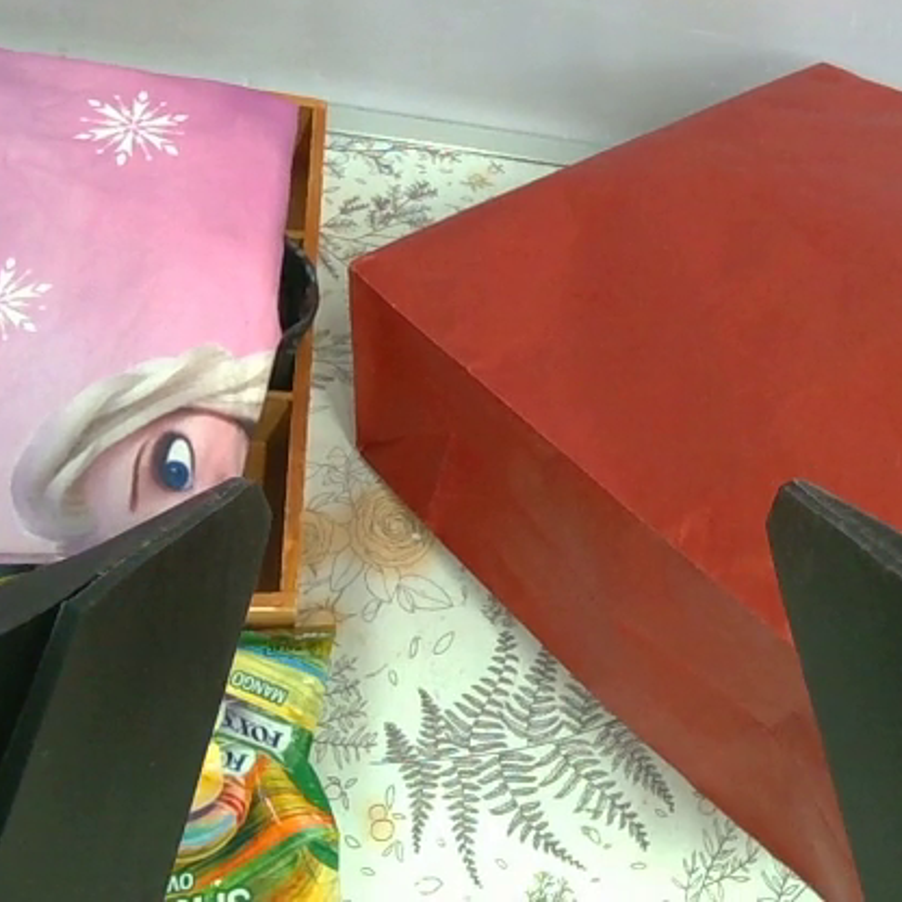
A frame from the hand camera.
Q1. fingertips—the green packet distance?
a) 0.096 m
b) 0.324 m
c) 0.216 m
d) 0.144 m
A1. c

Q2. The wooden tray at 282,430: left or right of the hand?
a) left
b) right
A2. a

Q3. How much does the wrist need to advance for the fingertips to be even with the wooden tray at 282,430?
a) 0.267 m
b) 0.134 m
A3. b

